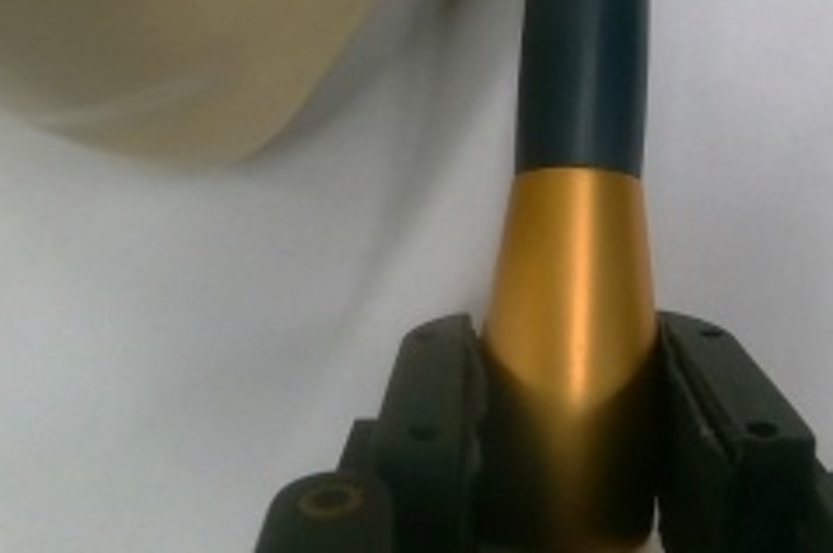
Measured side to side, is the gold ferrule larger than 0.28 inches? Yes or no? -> yes
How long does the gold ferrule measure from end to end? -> roughly 1.5 inches
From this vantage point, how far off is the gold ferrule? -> roughly 3.0 inches
